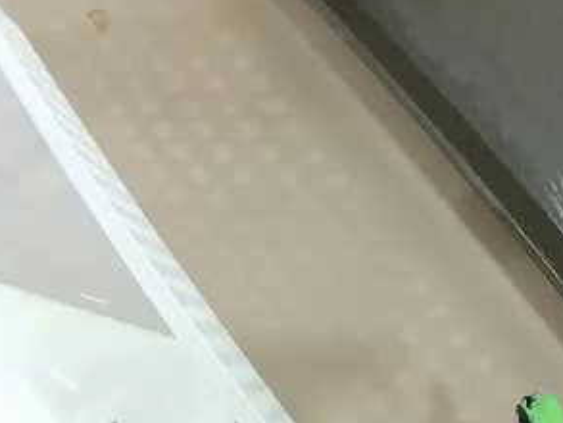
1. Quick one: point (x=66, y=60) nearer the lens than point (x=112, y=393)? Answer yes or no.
No
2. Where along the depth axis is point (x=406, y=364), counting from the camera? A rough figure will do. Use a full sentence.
The estimated depth of point (x=406, y=364) from the camera is 237 mm.
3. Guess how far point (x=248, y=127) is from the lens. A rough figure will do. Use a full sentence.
The distance between the lens and point (x=248, y=127) is 260 mm.
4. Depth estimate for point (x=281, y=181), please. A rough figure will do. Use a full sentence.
Point (x=281, y=181) lies at roughly 255 mm from the camera.
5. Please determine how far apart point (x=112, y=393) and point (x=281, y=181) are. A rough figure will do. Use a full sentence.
A straight line from point (x=112, y=393) to point (x=281, y=181) would be 98 mm long.
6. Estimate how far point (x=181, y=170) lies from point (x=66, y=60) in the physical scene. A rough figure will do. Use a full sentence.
The Euclidean distance from point (x=66, y=60) to point (x=181, y=170) measures 72 mm.
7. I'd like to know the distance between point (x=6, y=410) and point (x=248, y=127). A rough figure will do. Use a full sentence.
The direct distance between point (x=6, y=410) and point (x=248, y=127) works out to 139 mm.
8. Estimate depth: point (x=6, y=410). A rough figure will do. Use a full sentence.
The camera's distance to point (x=6, y=410) comes out to 235 mm.
